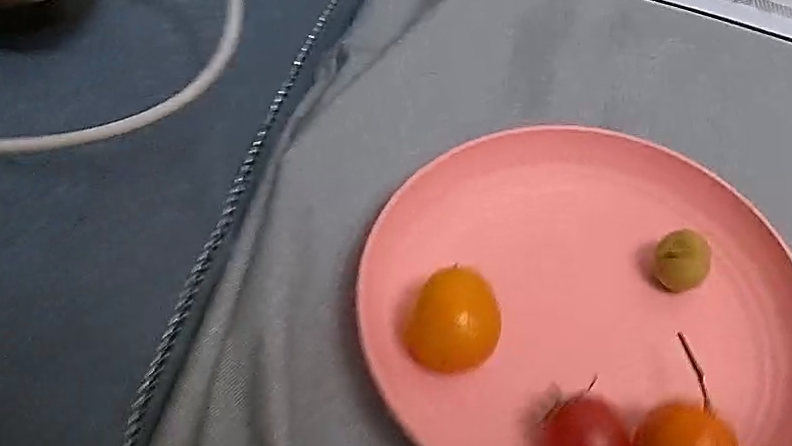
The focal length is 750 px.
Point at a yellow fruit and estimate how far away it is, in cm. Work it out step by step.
Pixel: (455, 325)
Endpoints: (437, 371), (475, 272)
Apparent size = sqrt((475 - 437)**2 + (371 - 272)**2) = 106 px
Actual size ~ 4.0 cm
Depth = focal length * actual size / apparent size = 750 * 4.0 / 106 = 28.3 cm
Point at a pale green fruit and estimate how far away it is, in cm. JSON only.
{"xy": [683, 253], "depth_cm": 29.5}
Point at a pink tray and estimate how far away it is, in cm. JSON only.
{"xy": [555, 211], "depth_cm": 32.5}
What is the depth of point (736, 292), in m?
0.300
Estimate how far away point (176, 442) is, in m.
0.248
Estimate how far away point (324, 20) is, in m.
0.374
